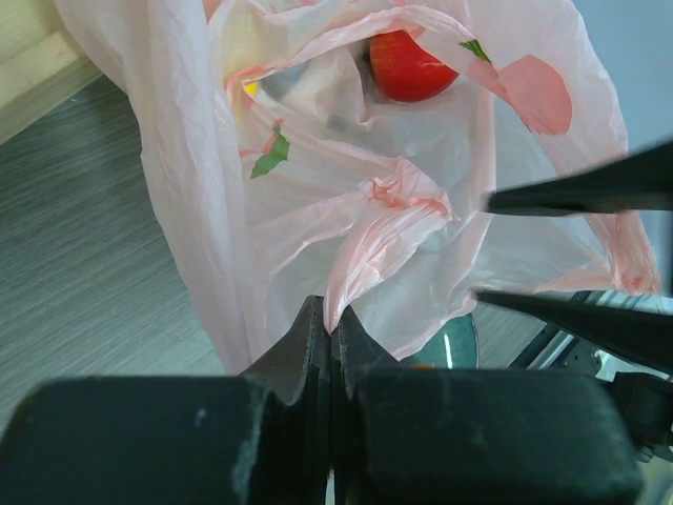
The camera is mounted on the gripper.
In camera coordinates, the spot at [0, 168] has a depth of 254 mm.
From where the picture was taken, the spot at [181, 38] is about 165 mm away.
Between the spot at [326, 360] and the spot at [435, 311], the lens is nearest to the spot at [326, 360].
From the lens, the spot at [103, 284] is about 284 mm away.
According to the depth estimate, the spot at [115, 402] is 32 mm from the camera.
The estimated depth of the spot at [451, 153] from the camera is 325 mm.
